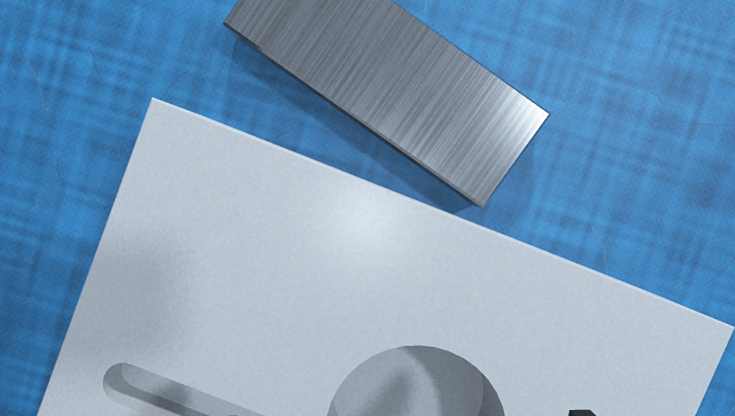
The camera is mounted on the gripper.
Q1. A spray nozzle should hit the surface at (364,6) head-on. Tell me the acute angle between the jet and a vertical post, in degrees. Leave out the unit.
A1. 0

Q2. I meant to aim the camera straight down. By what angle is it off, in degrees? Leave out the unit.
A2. 4

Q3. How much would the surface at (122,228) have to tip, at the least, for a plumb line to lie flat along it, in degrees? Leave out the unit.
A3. 90

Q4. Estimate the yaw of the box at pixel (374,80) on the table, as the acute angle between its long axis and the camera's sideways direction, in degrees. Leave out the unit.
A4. 35

